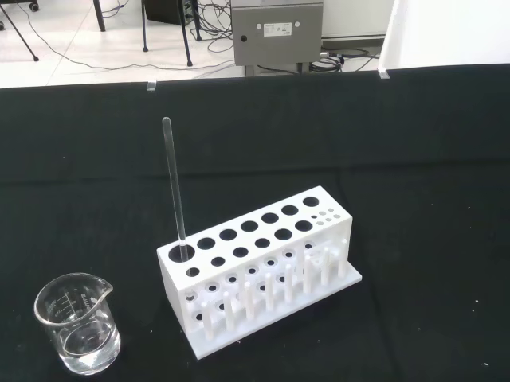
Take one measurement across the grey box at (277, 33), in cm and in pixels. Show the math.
Actual span ≈ 40.6 cm
Opposite edges: (233, 33), (320, 33)
Span in pixels = 320 - 233 = 87 px
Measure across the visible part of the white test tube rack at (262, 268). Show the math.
Actual span ≈ 13.3 cm
Opposite edges: (239, 217), (287, 315)
Span in pixels = √((287 - 239)² + (315 - 217)²) = 109 px
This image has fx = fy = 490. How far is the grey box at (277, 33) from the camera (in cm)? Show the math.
Distance from the camera = focal length × actual span / span in pixels = 490 × 40.6 / 87 = 228.7 cm
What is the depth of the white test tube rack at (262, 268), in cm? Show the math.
Distance from the camera = focal length × actual span / span in pixels = 490 × 13.3 / 109 = 59.8 cm
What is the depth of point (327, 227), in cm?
58.4
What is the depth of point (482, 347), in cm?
55.7
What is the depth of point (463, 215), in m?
0.72
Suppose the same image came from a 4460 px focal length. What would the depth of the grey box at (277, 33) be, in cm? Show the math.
Distance from the camera = focal length × actual span / span in pixels = 4460 × 40.6 / 87 = 2081.3 cm
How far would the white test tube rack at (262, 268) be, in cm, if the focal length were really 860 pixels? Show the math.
Distance from the camera = focal length × actual span / span in pixels = 860 × 13.3 / 109 = 104.9 cm
